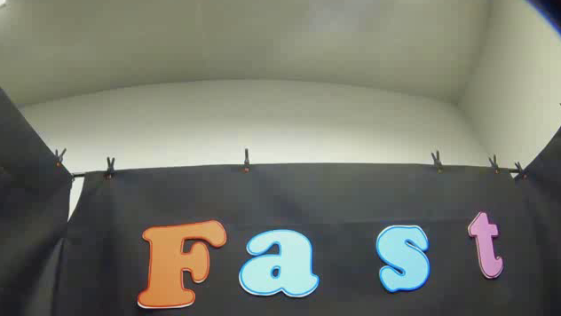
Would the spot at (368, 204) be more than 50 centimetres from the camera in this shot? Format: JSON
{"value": true}
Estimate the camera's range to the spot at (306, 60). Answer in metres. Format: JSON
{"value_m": 2.22}
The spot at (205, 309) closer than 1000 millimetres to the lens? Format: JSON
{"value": true}
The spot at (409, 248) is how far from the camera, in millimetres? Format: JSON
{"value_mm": 786}
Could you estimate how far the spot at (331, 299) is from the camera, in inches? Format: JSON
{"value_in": 26}
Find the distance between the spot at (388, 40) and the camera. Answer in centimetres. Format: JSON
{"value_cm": 204}
